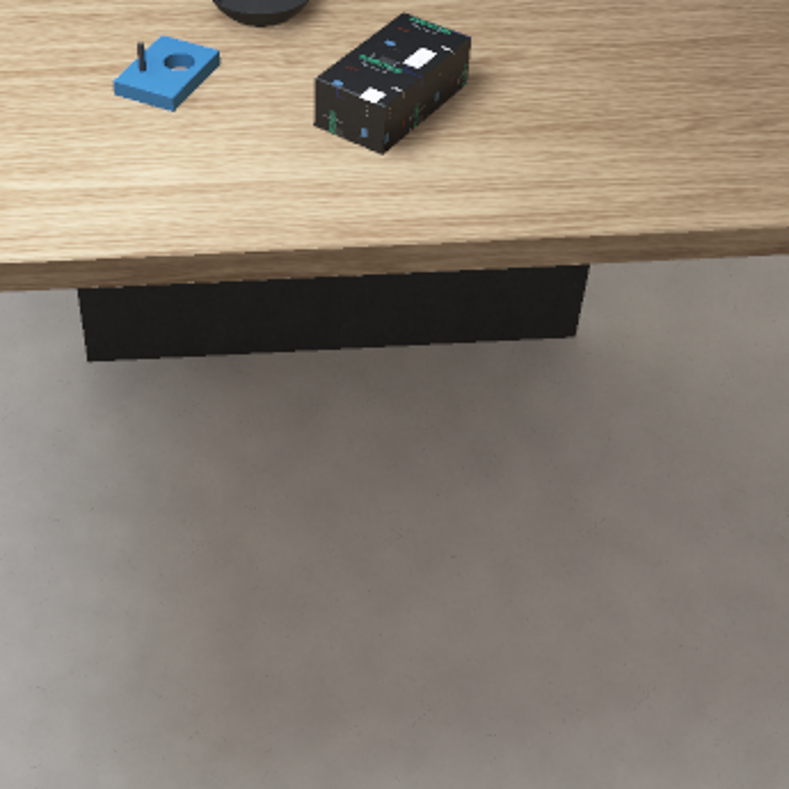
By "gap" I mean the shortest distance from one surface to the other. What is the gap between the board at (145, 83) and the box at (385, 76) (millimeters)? about 108 millimetres
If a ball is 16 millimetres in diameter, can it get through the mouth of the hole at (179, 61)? yes
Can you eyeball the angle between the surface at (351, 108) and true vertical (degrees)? about 1 deg
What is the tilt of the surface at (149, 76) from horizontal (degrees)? about 2 deg
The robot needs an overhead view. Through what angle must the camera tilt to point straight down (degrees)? about 45 deg
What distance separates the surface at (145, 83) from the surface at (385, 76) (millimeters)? about 194 millimetres
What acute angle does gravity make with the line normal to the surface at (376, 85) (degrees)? about 0 deg
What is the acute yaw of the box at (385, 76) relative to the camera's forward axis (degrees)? about 30 deg
